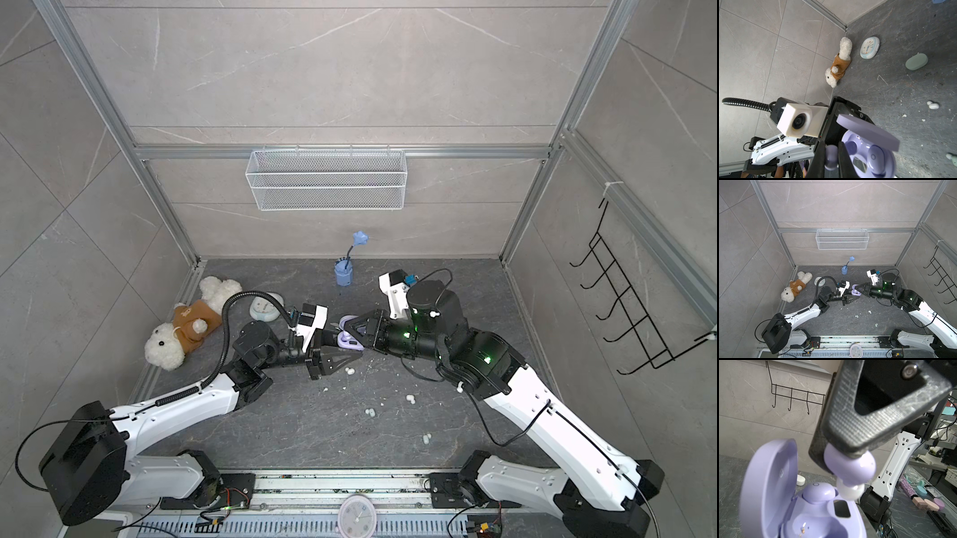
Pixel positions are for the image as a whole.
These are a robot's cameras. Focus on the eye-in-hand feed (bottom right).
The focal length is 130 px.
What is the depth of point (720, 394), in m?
0.623
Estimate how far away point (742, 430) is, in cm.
68.1
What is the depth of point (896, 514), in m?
0.537
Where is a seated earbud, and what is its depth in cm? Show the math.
Pixel: (817, 494)
Endpoints: (815, 482), (819, 503)
Size in the image = sqrt((819 - 815)**2 + (503 - 482)**2) = 21 px
Real size ~ 1.3 cm
Distance = focal length * real size / size in the image = 130 * 1.3 / 21 = 8.0 cm
